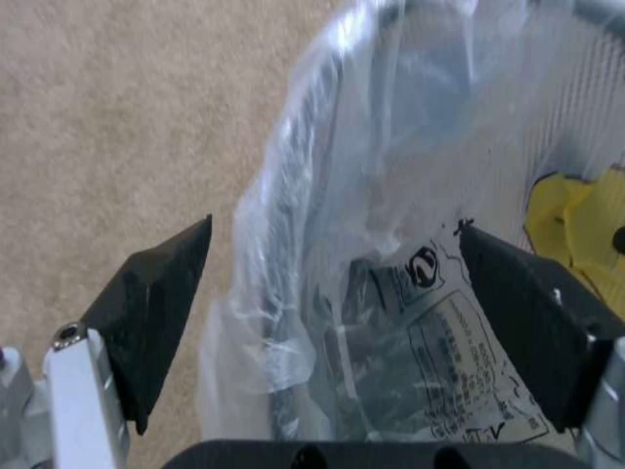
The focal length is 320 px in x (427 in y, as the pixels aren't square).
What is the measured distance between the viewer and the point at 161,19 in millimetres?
404

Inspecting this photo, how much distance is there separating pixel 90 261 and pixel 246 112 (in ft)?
0.69

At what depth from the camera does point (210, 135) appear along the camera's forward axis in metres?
0.38

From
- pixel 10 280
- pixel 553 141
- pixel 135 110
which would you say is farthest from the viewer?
pixel 135 110

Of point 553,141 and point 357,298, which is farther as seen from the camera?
point 357,298

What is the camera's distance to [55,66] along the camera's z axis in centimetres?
36.8

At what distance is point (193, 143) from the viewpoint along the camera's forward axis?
37.0cm

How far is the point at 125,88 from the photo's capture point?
0.37 m

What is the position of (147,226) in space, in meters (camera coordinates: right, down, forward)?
(-0.181, -0.010, 0.341)

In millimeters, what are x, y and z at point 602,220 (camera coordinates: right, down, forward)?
(168, -8, 185)

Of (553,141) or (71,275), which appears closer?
(553,141)

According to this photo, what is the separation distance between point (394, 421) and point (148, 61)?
413 mm

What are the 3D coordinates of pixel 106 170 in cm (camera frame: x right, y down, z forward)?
(-23.1, -5.7, 34.8)

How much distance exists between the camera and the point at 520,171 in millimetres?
202

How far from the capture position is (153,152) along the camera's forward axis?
360mm

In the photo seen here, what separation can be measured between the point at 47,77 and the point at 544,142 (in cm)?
49.0

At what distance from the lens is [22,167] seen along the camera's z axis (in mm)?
335

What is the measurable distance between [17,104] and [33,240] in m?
0.12

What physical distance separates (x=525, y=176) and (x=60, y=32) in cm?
50.3

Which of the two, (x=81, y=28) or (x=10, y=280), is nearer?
(x=10, y=280)

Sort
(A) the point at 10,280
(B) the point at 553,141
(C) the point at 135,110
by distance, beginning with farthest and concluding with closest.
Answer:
1. (C) the point at 135,110
2. (A) the point at 10,280
3. (B) the point at 553,141

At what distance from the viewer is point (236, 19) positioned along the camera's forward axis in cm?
41.8

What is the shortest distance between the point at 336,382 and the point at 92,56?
15.82 inches
